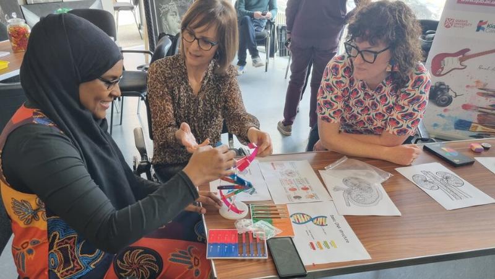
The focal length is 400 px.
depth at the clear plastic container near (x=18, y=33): 2.37 meters
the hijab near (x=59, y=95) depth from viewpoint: 0.98 meters
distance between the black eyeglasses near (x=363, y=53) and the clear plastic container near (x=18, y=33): 2.05 meters
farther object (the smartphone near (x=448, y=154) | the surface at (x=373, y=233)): the smartphone near (x=448, y=154)
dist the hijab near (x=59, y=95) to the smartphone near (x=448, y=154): 1.27 meters
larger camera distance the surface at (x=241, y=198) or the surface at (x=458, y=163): the surface at (x=458, y=163)
